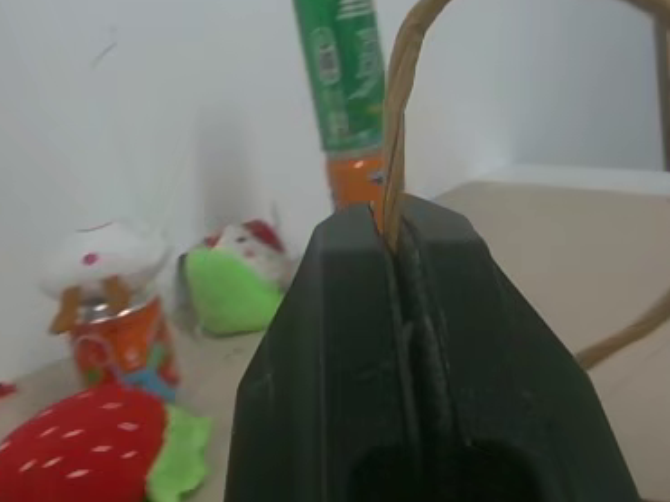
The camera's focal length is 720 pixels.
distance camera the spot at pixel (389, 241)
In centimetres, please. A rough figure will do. 8 centimetres
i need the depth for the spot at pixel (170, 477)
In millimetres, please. 384 millimetres
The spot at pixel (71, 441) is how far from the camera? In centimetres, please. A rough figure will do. 39 centimetres
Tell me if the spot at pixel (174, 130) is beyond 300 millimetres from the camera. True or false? true
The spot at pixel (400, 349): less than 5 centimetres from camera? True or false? false
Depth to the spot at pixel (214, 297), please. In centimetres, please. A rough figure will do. 57 centimetres
